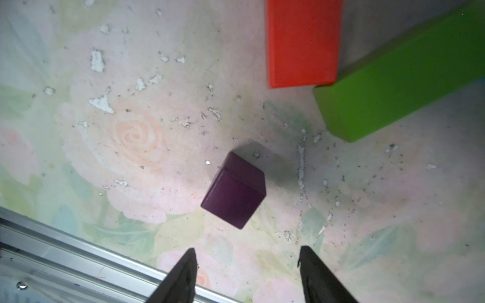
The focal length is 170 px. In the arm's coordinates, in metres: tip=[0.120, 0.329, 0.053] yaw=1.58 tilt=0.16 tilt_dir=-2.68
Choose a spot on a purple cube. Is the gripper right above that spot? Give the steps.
Purple cube: pixel (236, 194)
Going straight down, the gripper lands at: (248, 206)
Error right in the image ~ -0.006 m
Error up in the image ~ 0.028 m
Image right, in the arm's axes = (cos(yaw), sin(yaw)) = (cos(1.58), sin(1.58)) = (-0.009, 1.000)
Image up, in the arm's axes = (-sin(yaw), cos(yaw)) = (-1.000, -0.009)
Move = error right * image right + error up * image up = -0.006 * (-0.009, 1.000) + 0.028 * (-1.000, -0.009) = (-0.028, -0.006) m
Target = tip + move = (0.120, 0.329) + (-0.028, -0.006) = (0.092, 0.323) m
Distance to move = sqrt((-0.028)**2 + (-0.006)**2) = 0.029 m
Lined up (within 0.02 m)? 0.029 >= 0.02, so no
